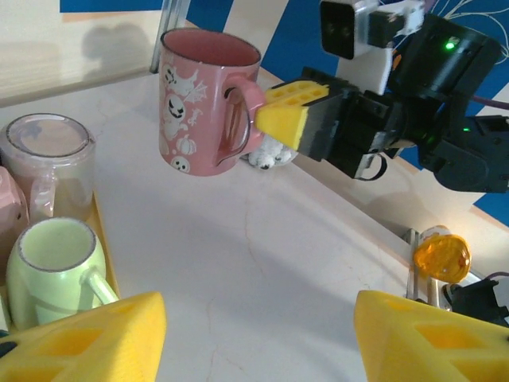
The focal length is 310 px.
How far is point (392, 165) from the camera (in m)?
0.674
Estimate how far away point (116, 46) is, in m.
0.645
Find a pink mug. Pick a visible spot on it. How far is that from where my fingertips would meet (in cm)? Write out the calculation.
Where the fingertips would meet: pixel (260, 307), depth ~ 9.4 cm
Pink mug: pixel (211, 97), depth ~ 24.9 cm
Forward = object depth - fingertip depth = 24.9 - 9.4 = 15.5 cm
Right of the fingertips ~ -3.6 cm
Down from the fingertips ~ -10.9 cm
Straight-line distance = sqrt(forward**2 + right**2 + down**2) = sqrt(15.5**2 + (-3.6)**2 + (-10.9)**2) = 19.3 cm
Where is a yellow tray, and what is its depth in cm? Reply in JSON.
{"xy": [96, 212], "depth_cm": 41.0}
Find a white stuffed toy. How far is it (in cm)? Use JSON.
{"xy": [273, 153], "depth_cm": 60.7}
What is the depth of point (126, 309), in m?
0.079
